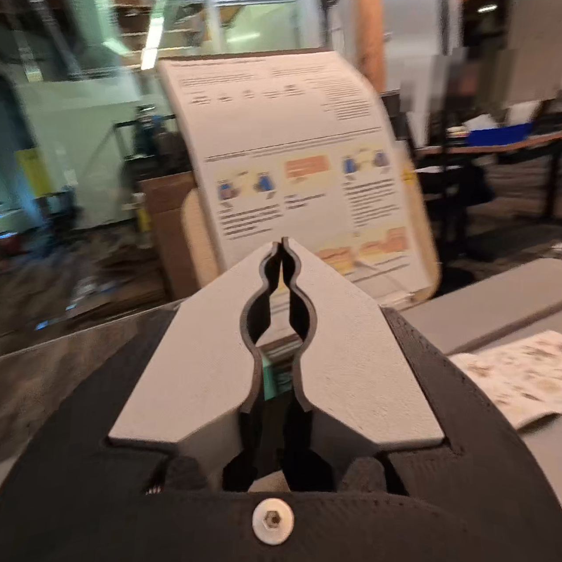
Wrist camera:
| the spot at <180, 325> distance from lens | 0.3 ft |
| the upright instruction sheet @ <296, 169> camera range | 1.5 ft |
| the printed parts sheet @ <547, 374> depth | 1.7 ft |
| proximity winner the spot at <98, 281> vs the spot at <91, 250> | The spot at <98, 281> |
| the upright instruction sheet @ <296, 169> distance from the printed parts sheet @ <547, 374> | 1.5 ft |
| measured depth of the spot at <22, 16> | 14.2 ft |
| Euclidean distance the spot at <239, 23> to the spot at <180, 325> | 16.2 ft |
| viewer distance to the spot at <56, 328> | 9.2 ft |
